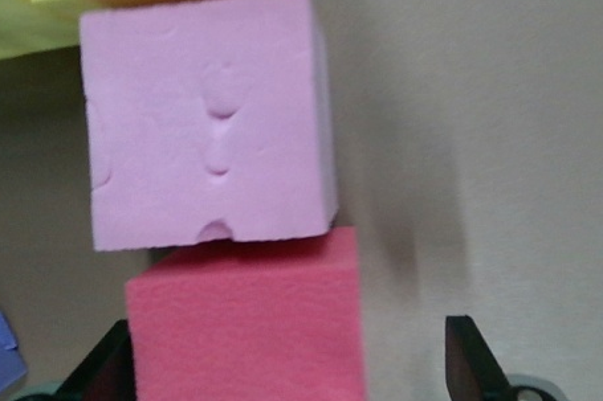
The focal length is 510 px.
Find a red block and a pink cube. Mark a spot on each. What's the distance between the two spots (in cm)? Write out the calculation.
Red block: at (247, 356), depth ≈ 12.0 cm
Pink cube: at (208, 123), depth ≈ 12.6 cm
Gap across the image ≈ 5.6 cm
Depth gap = 12.6 − 12.0 = 0.6 cm
Straight-line distance = √(gap across the image² + depth gap²) = √(5.6² + 0.6²) = 5.6 cm
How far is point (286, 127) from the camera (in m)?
0.125
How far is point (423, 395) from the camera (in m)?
0.184
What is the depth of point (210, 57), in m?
0.127
